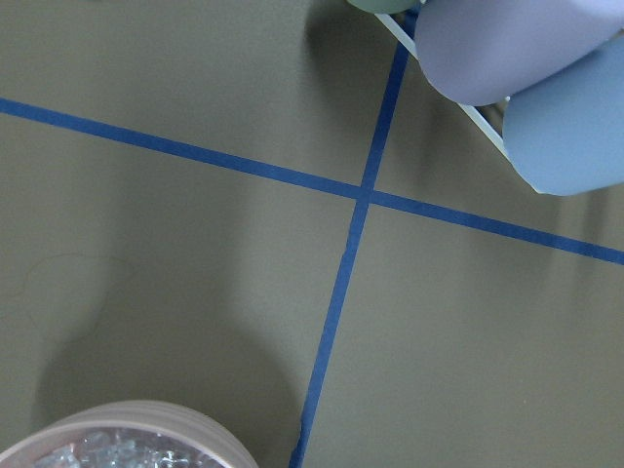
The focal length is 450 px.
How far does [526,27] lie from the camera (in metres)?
0.199

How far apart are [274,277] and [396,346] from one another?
0.108 metres

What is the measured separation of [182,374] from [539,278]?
28.2 centimetres

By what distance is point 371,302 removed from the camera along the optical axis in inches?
13.51

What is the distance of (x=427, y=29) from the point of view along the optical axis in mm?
252

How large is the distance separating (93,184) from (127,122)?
52 millimetres

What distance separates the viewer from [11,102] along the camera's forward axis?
1.055 ft

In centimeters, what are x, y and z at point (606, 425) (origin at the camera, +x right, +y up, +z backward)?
(23.4, -15.4, -35.7)

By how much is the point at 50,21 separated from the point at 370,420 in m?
0.377

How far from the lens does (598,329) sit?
1.148 feet

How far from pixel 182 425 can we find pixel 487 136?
0.285m

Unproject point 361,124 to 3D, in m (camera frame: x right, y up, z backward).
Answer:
(0.035, 0.079, -0.331)

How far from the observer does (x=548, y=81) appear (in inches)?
9.41

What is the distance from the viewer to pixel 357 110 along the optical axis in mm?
330

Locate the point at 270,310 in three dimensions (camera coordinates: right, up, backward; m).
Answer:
(-0.032, -0.059, -0.341)

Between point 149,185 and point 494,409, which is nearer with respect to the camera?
point 149,185

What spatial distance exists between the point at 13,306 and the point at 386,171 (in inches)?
11.65

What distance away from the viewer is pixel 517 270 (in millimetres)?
344

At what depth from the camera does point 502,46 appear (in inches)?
8.45
